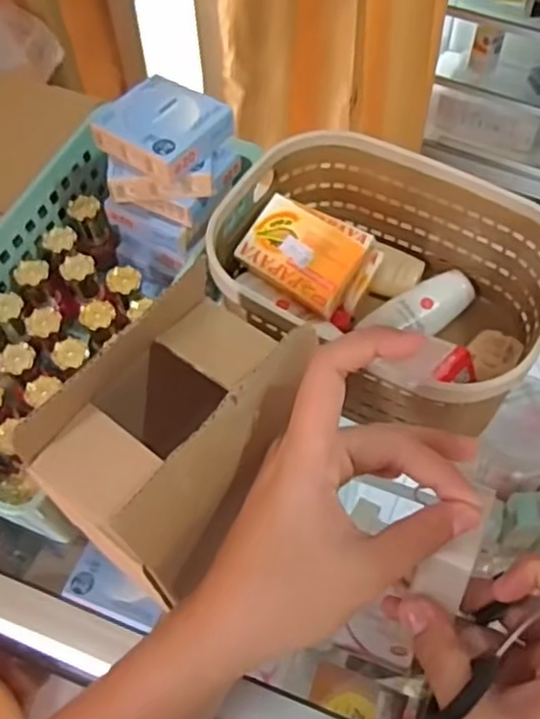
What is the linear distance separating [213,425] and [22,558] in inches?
16.64

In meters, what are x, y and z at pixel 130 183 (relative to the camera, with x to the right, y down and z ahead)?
(-0.086, -0.109, 0.444)

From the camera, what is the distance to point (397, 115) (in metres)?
1.460

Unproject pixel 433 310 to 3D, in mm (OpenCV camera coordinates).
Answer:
(120, -35, 492)

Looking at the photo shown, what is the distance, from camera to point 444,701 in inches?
11.75

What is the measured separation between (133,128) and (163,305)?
0.507ft

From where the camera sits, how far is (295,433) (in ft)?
0.937

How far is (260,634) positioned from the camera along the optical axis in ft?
0.927

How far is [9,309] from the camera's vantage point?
460 mm

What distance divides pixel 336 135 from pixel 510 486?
334 mm

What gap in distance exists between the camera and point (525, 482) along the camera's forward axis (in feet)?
1.939

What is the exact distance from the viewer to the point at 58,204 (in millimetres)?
505

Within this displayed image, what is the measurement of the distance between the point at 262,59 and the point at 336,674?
3.091ft

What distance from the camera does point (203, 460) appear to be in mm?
304

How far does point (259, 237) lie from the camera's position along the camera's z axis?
0.454 meters

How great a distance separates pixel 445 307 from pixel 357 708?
13.15 inches

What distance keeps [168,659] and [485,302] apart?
34.2 cm

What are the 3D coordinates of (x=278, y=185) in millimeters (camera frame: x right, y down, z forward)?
(8, -123, 495)
